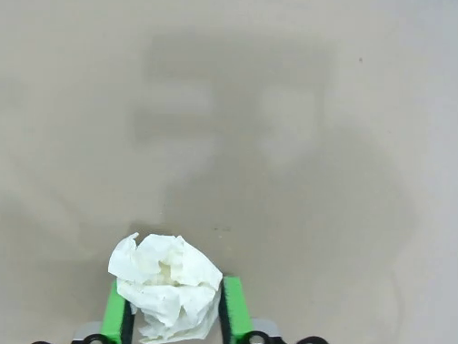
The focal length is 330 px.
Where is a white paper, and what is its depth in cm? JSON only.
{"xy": [165, 277], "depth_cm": 12.9}
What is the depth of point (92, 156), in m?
0.145
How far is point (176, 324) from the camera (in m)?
0.129
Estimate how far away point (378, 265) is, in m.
0.142
